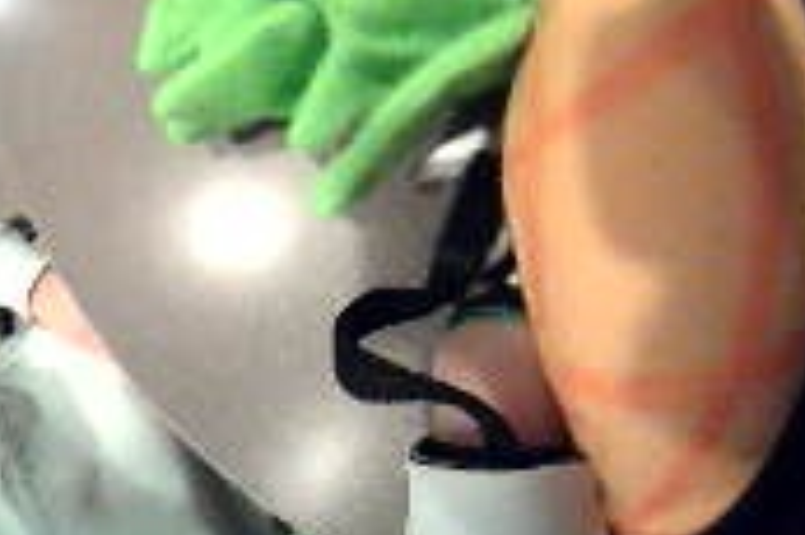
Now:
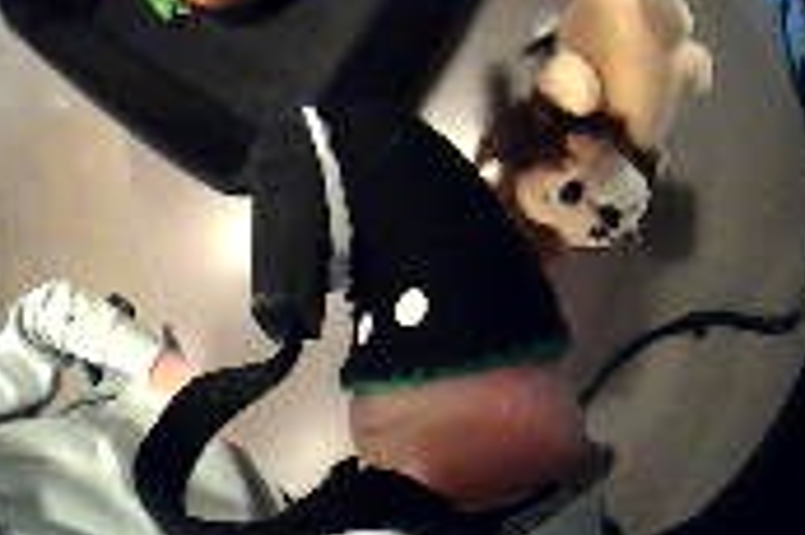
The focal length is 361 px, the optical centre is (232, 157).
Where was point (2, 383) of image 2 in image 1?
out of view
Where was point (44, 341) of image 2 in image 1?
out of view
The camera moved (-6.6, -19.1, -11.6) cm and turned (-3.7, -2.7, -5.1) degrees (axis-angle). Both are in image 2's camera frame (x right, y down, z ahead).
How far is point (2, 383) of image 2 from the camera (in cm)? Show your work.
Same point in image 1: out of view, so can't triangulate
Estimated depth ≈ 40.1 cm
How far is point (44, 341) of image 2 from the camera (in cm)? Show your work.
Same point in image 1: out of view, so can't triangulate
Estimated depth ≈ 45.3 cm
